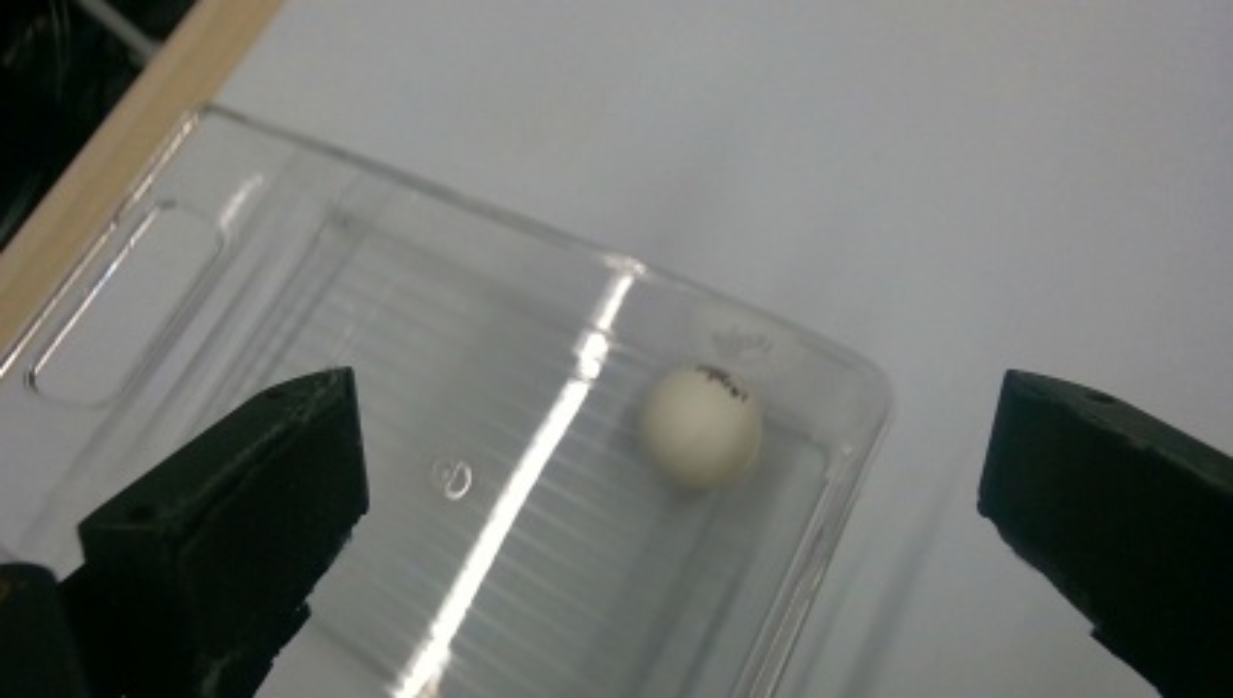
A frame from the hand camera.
Input: To grasp the white ball at [699, 426], what opening width is needed? Report lengths in metres.
Output: 0.038
Input: How far from the camera would you say the white ball at [699, 426] is? Report lengths in metres.
Output: 0.193
